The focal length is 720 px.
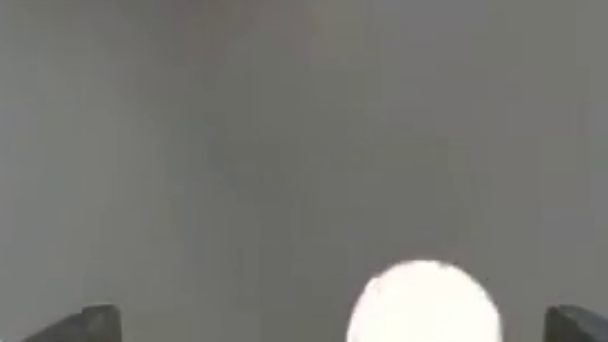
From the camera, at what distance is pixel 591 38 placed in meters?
0.291

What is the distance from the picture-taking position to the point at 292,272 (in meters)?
0.249

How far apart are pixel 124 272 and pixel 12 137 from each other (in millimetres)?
76

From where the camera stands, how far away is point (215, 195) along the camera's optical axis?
26.4 centimetres

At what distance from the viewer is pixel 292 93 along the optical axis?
284mm

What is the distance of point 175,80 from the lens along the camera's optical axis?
0.946ft

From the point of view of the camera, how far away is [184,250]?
25.4cm

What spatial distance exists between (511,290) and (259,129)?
0.357 ft

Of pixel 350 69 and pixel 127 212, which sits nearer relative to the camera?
pixel 127 212

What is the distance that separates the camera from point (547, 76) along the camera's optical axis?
28.3cm

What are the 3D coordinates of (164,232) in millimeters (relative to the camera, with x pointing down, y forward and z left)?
(23, 258, 51)

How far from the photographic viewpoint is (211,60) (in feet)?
0.958

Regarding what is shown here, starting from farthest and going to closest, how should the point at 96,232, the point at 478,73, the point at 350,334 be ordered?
the point at 478,73
the point at 96,232
the point at 350,334

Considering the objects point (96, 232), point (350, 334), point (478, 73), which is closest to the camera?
point (350, 334)

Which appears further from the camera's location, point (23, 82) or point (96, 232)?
point (23, 82)

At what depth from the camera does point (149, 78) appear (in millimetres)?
289

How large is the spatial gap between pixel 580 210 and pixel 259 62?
0.133 m

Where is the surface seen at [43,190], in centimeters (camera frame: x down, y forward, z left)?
(0.8, 26.7, 9.9)

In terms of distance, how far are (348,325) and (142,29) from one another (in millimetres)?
151

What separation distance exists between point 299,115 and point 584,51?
0.373 ft

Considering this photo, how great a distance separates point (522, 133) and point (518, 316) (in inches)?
2.78

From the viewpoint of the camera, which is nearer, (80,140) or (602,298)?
(602,298)

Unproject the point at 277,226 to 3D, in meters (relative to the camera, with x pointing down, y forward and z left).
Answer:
(0.020, 0.258, 0.010)
